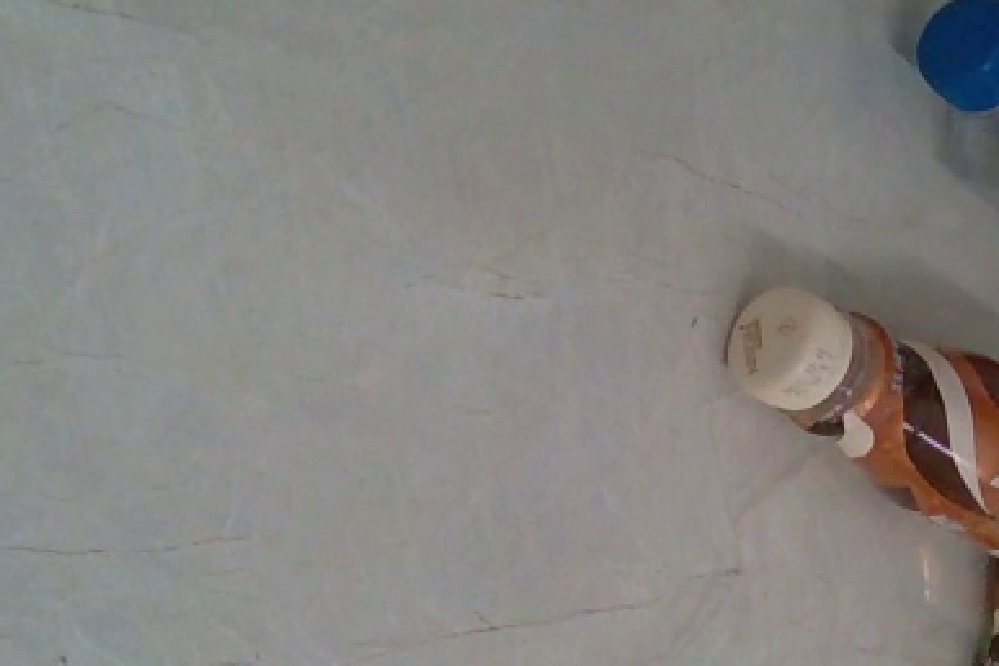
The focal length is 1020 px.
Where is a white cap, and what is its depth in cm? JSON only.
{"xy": [791, 336], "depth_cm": 27.3}
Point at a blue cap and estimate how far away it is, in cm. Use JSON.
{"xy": [974, 55], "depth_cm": 29.9}
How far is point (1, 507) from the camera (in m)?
0.166
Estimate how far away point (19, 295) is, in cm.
16.3
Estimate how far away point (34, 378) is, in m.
0.167
